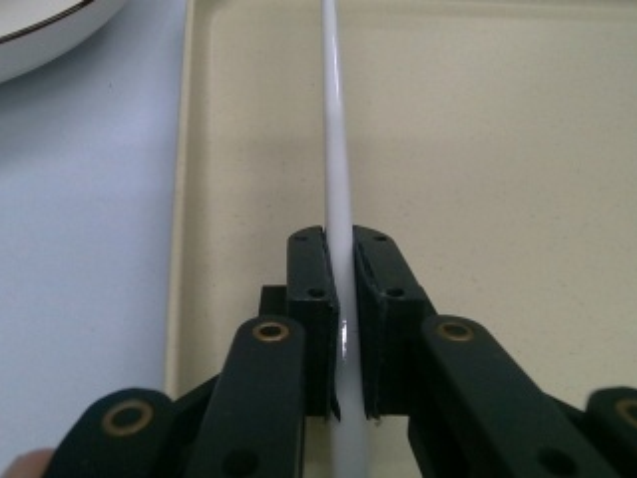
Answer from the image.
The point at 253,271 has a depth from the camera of 113 mm.
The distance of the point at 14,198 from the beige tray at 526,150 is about 164 mm.
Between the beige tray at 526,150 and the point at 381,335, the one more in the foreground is the point at 381,335.
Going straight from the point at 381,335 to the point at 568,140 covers 127 mm.
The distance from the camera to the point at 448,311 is 115 mm.
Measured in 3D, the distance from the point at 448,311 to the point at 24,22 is 174 mm.
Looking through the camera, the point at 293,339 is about 67 mm away.
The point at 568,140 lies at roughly 160 mm from the camera.
